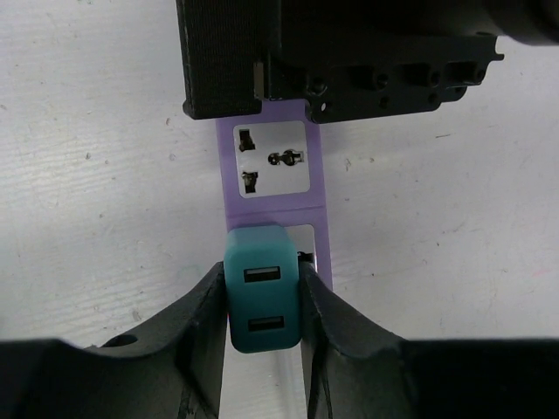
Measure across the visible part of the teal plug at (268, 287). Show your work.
Real size: about 2.6 cm
Edges: (226, 291), (298, 285)
Apparent size = sqrt((298 - 226)^2 + (291 - 285)^2) = 72 px
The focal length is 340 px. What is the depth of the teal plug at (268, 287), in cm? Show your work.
Depth = focal length * real size / apparent size = 340 * 2.6 / 72 = 12.3 cm
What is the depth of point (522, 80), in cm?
21.1
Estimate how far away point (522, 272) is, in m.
0.22
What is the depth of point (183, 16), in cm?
8.3
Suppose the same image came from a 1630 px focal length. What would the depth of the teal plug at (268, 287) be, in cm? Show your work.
Depth = focal length * real size / apparent size = 1630 * 2.6 / 72 = 58.9 cm
